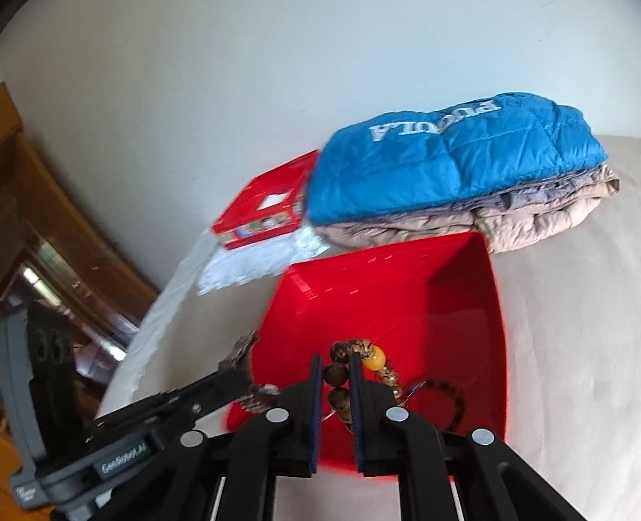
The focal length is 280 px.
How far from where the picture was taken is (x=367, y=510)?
16.8cm

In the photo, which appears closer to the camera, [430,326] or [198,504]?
[198,504]

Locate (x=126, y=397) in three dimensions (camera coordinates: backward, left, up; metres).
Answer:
(-0.479, 0.459, -0.300)

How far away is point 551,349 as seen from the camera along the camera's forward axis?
0.616 feet

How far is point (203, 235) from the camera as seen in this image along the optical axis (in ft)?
3.062

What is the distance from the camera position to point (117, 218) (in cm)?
114.2

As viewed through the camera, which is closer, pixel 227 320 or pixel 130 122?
pixel 227 320

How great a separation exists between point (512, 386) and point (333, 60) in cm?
64.1

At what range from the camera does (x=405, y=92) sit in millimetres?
502

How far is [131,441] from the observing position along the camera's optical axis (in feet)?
0.251

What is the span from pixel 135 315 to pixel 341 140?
1.771 meters

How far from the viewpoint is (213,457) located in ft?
0.195

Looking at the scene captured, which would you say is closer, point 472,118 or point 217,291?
point 472,118

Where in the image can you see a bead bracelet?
(336,374)

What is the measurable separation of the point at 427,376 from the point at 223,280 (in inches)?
17.90

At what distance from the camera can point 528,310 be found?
0.229 m

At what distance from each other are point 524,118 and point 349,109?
0.390 meters

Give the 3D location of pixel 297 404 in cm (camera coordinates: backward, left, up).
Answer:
(-8.2, 0.8, -4.6)
